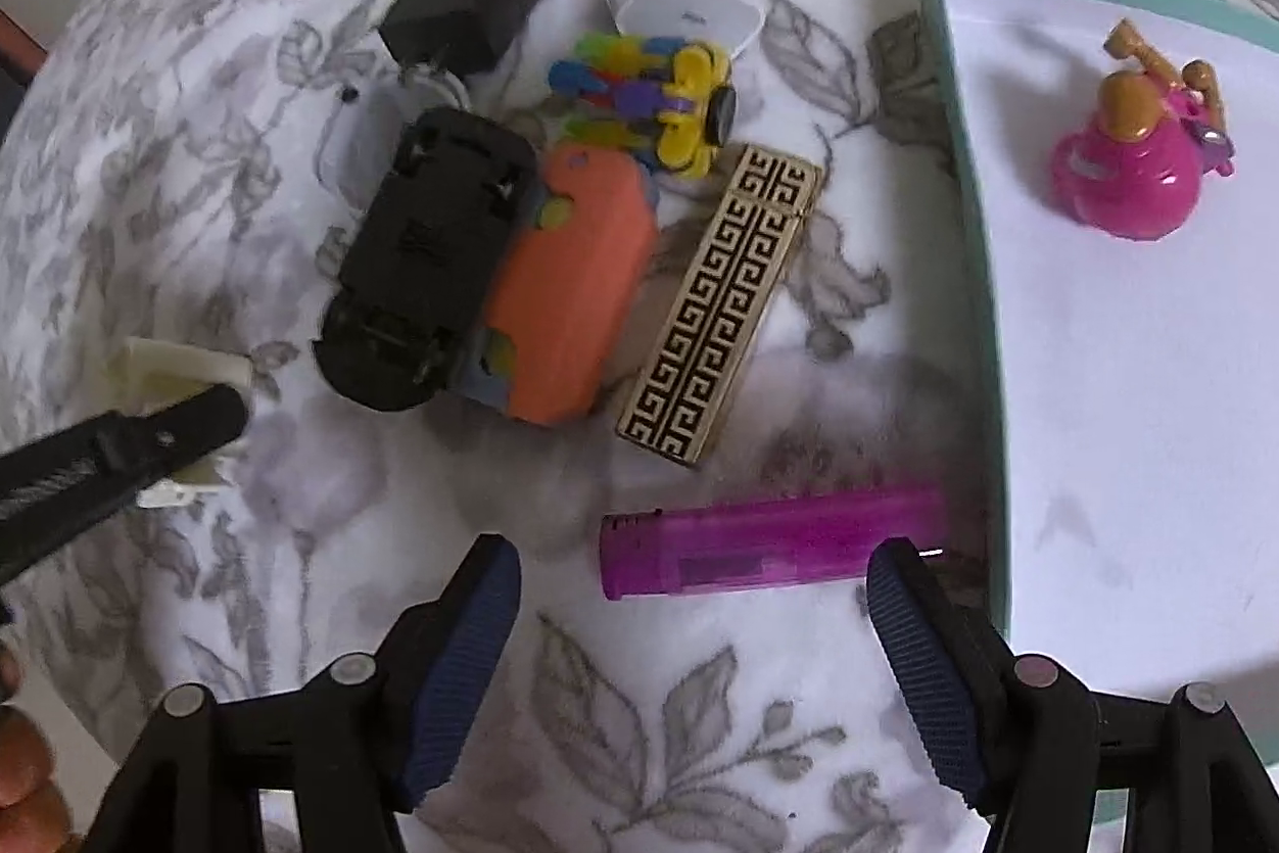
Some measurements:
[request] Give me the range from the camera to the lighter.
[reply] The camera is 132 millimetres from the lighter.
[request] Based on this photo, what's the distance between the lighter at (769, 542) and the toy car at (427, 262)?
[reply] They're about 99 millimetres apart.
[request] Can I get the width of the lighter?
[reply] Around 20 millimetres across.
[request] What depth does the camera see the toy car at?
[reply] Estimated at 134 millimetres.
